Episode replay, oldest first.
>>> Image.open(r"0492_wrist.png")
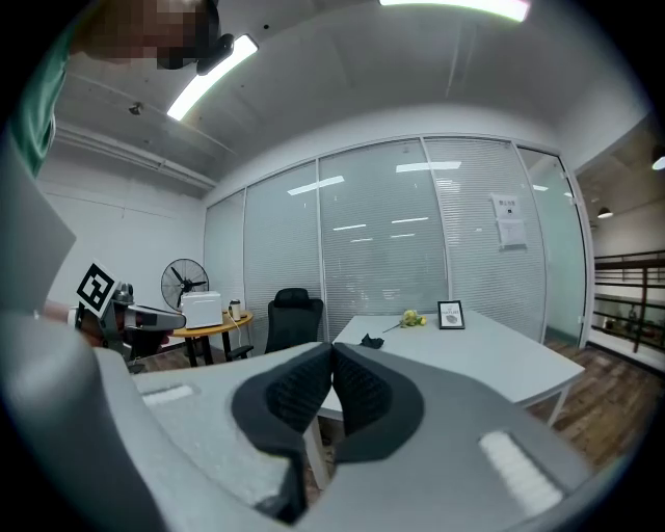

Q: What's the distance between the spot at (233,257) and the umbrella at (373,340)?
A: 2016 mm
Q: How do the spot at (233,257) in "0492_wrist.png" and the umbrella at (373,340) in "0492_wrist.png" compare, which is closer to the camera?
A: the umbrella at (373,340) in "0492_wrist.png"
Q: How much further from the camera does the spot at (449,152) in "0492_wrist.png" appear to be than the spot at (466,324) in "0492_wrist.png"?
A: 340 mm
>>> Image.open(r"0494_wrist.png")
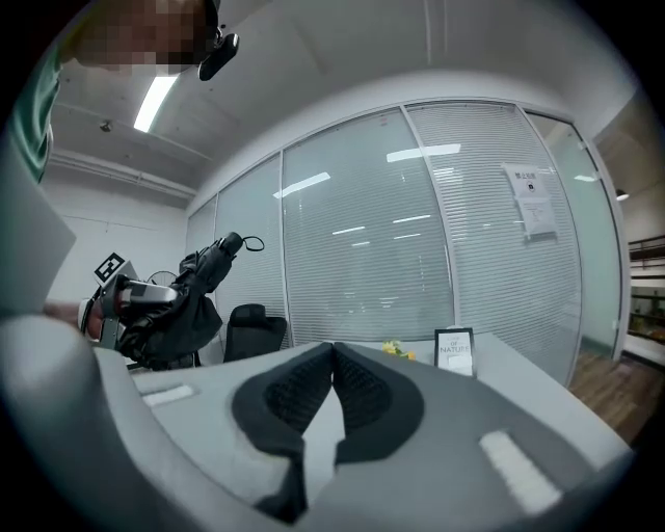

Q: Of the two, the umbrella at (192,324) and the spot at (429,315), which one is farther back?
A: the spot at (429,315)
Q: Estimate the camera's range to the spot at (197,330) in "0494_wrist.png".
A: 184 mm
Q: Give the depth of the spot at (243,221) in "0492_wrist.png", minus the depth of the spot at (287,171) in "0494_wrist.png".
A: 643 mm
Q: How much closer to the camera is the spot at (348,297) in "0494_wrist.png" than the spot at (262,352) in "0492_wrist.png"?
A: 738 mm
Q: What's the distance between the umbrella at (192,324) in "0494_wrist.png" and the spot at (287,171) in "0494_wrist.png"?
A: 1402 mm
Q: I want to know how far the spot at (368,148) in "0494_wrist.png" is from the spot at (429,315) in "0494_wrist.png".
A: 1181 mm
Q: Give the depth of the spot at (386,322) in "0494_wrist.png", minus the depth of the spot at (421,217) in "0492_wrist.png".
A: -339 mm
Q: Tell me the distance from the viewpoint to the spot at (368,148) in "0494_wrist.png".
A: 963 mm
